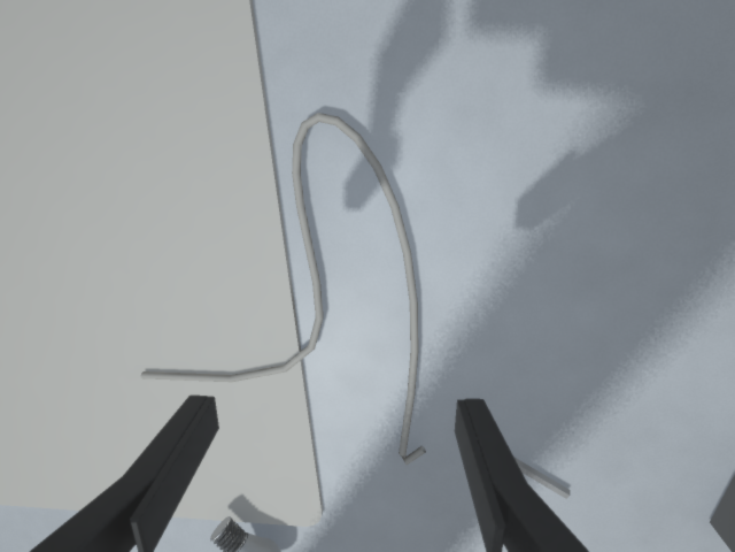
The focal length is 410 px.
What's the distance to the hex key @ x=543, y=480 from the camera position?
About 19.1 centimeters.
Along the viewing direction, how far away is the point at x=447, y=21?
About 15.1 centimeters.
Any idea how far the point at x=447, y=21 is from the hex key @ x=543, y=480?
About 20.1 centimeters.
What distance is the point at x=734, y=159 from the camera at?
About 14.8 centimeters.
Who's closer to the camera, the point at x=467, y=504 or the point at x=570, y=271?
The point at x=570, y=271.
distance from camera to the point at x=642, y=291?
About 16.6 centimeters.
